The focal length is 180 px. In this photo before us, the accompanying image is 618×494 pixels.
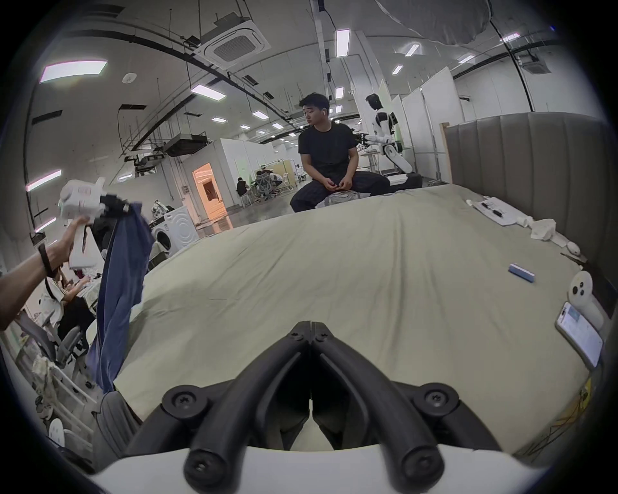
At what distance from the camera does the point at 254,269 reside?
1.780ft

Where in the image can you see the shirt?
[120,280]

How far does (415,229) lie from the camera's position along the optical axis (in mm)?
492

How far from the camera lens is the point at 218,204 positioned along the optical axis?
270.78 inches

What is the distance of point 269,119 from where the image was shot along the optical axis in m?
6.43

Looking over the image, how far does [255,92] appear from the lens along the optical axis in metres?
4.81

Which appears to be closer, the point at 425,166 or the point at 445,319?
the point at 445,319

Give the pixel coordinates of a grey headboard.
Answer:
[534,173]

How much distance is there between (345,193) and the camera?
1405 mm

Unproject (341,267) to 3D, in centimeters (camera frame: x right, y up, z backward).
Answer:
(7.7, -4.7, -43.1)

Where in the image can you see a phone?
(579, 338)

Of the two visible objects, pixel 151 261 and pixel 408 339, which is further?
pixel 151 261

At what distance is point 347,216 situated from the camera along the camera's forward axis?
77.4cm

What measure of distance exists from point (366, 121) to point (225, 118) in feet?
17.52

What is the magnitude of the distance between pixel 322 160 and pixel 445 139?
97.0 cm

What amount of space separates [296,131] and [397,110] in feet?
14.85

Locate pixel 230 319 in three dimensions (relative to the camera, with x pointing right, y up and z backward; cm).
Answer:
(-16.9, -15.4, -35.1)

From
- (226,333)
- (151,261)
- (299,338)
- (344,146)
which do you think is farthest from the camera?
(151,261)

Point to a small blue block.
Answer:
[522, 272]

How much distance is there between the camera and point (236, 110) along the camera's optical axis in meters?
5.47

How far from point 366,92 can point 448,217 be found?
598.6cm
